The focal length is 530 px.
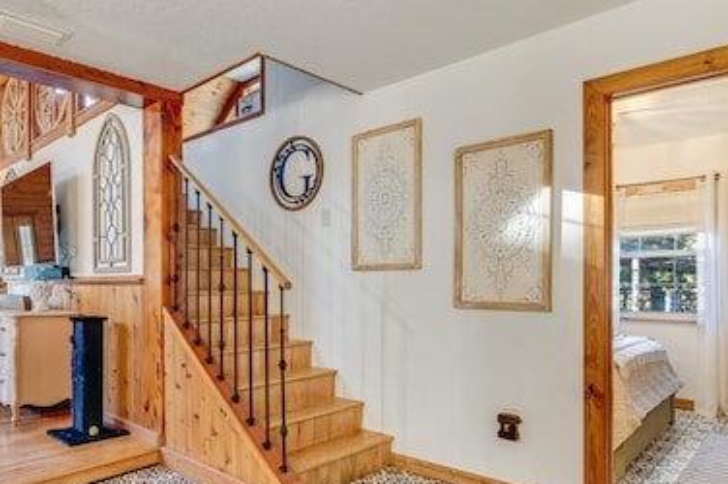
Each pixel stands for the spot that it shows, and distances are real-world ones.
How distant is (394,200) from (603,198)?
1.21 metres

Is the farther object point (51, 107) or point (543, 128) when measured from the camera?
point (51, 107)

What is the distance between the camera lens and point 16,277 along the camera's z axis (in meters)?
5.16

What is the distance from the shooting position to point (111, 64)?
9.89ft

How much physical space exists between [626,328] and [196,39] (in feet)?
17.5

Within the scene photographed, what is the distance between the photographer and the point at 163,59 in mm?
2974

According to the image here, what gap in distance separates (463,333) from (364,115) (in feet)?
5.33

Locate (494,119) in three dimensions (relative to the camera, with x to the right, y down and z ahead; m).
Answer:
(0.70, -0.67, 3.19)

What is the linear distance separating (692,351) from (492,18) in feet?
14.1

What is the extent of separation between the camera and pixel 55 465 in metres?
2.75

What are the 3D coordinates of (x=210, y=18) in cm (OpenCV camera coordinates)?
(-75, -107, 255)

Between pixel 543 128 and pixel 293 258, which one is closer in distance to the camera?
pixel 543 128

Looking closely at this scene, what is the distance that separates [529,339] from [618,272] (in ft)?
12.4

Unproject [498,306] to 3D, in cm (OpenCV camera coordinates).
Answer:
(72, 37, 308)

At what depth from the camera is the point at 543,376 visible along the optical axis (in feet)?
9.57

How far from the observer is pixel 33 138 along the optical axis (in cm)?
543

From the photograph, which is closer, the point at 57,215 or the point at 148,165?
the point at 148,165

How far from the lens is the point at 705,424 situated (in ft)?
16.2

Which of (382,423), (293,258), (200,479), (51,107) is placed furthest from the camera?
(51,107)

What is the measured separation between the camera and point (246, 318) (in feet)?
12.6

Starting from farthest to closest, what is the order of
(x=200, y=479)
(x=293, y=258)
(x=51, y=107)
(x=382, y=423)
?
(x=51, y=107) → (x=293, y=258) → (x=382, y=423) → (x=200, y=479)

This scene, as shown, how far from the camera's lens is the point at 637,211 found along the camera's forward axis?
611 centimetres

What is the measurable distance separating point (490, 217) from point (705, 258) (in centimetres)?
342
